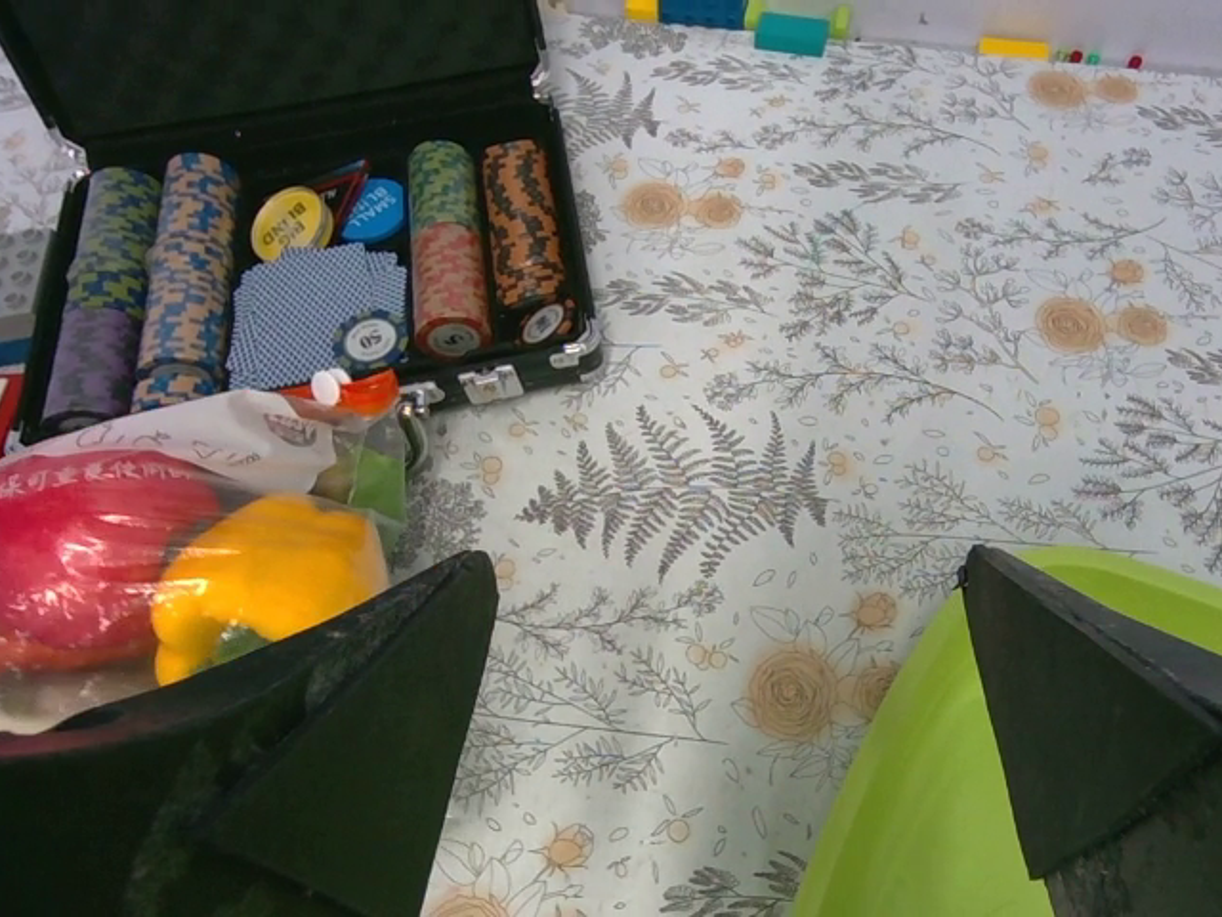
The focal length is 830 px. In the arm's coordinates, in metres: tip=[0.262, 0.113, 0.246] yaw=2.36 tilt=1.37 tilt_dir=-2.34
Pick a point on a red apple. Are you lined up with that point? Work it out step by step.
Red apple: pixel (63, 526)
Where the gripper would land, going straight down: (755, 774)
Error right in the image ≈ -0.234 m
Error up in the image ≈ 0.061 m
Image right, in the arm's axes = (cos(yaw), sin(yaw)) = (cos(2.36), sin(2.36)) = (-0.710, 0.704)
Image up, in the arm's axes = (-sin(yaw), cos(yaw)) = (-0.704, -0.710)
Move = error right × image right + error up × image up = -0.234 × (-0.710, 0.704) + 0.061 × (-0.704, -0.710) = (0.123, -0.208) m
Target = tip + move = (0.262, 0.113) + (0.123, -0.208) = (0.385, -0.095) m
Length of the move = √(0.123² + (-0.208)²) = 0.242 m
Lined up (within 0.02 m)? 0.242 ≥ 0.02, so no
